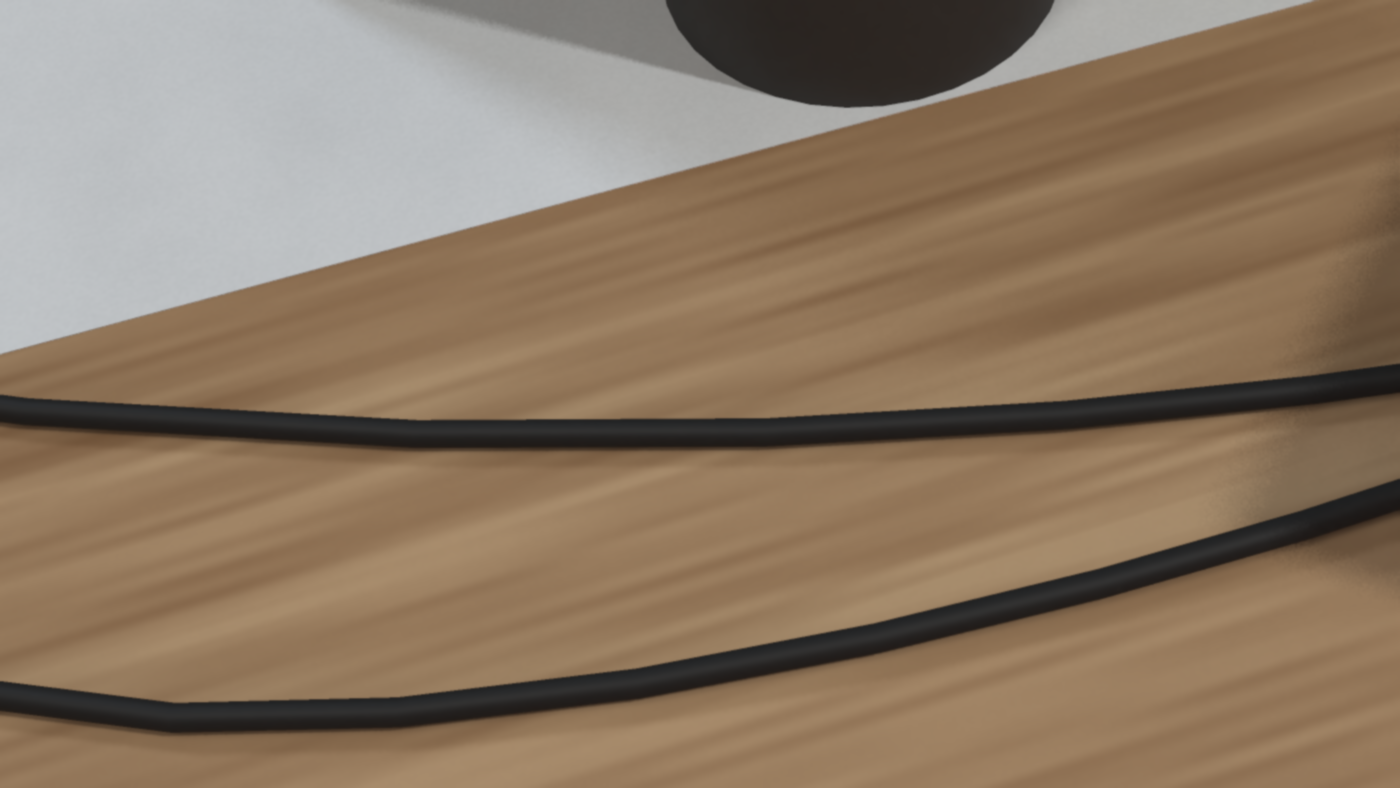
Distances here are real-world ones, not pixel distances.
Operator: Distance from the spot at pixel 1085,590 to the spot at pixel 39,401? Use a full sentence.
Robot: distance from the spot at pixel 39,401 to the spot at pixel 1085,590 is roughly 13.8 centimeters
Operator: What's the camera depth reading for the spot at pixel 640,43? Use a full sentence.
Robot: The camera is separated from the spot at pixel 640,43 by 33.7 centimeters.
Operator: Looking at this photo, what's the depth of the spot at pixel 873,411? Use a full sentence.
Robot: The spot at pixel 873,411 appears at a camera distance of 29.5 centimeters.
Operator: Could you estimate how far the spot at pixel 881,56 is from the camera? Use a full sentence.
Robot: The spot at pixel 881,56 sits 31.7 centimeters from the camera.
